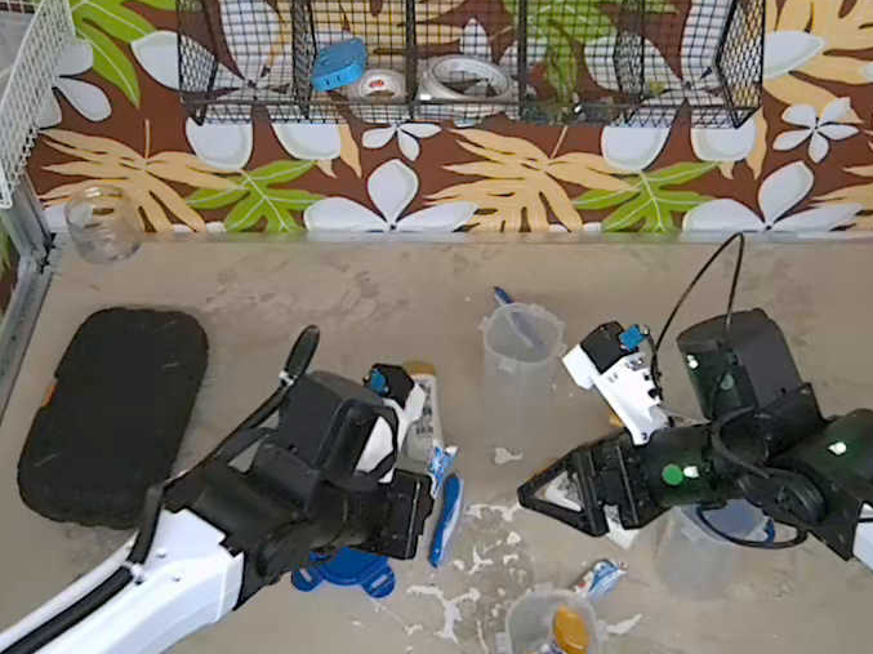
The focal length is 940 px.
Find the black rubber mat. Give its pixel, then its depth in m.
(107, 435), 0.964 m
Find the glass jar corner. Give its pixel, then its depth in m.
(106, 222), 1.240 m
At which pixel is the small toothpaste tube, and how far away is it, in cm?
(604, 575), 93.1 cm
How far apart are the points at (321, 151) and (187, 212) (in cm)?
20.6
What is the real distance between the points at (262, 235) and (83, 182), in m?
0.233
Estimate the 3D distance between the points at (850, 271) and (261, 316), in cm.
75.1
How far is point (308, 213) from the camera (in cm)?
125.5
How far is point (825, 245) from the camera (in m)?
1.246
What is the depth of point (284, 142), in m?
1.164
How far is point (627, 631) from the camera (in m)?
0.910
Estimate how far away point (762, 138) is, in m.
1.156
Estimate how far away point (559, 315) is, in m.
0.972
